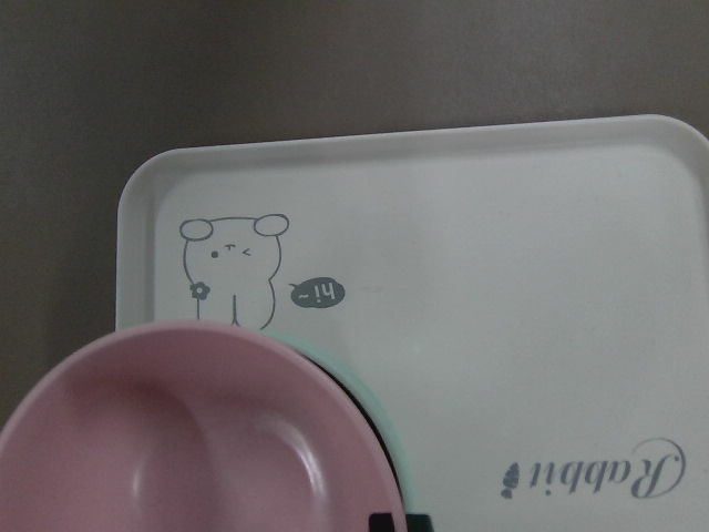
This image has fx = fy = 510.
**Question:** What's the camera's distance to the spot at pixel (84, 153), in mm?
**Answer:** About 291 mm.

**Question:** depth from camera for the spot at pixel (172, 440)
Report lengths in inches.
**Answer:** About 8.3 in.

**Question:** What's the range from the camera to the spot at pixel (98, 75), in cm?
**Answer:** About 29.7 cm.

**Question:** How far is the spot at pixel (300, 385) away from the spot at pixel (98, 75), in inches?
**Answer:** About 8.9 in.

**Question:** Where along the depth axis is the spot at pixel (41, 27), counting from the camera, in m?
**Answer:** About 0.304 m.

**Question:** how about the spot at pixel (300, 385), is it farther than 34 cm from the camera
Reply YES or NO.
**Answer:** NO.

